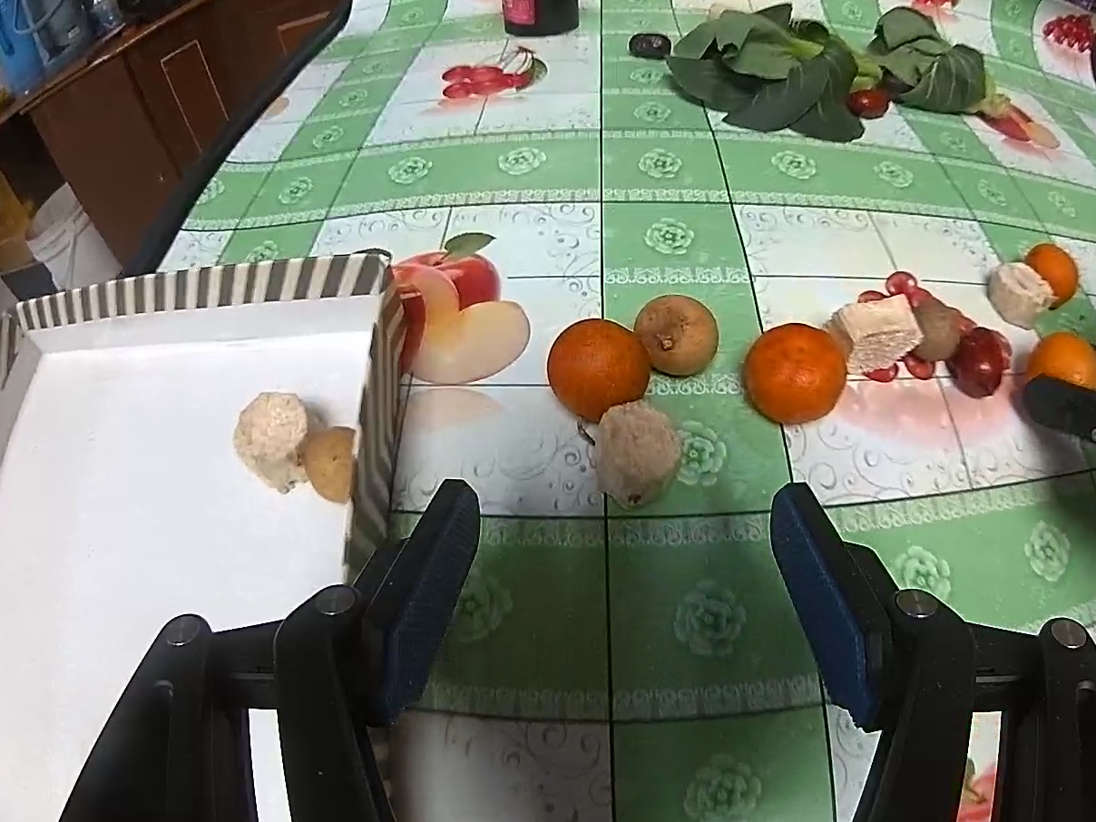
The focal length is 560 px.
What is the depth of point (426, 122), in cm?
28.7
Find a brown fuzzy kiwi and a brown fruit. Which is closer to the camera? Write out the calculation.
Brown fuzzy kiwi: at (326, 455), depth ≈ 14.3 cm
Brown fruit: at (674, 328), depth ≈ 17.4 cm
Depths: 14.3 < 17.4
Answer: brown fuzzy kiwi
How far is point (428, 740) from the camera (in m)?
0.119
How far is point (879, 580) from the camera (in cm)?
8.1
